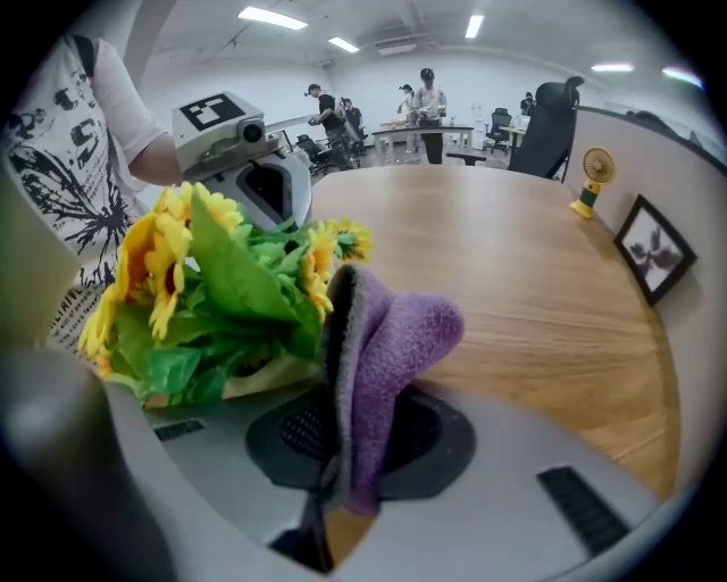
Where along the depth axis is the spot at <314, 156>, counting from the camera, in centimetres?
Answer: ~272.7 cm.
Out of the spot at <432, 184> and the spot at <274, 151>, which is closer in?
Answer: The spot at <274, 151>.
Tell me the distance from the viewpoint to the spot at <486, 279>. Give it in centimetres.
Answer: ~16.7 cm.
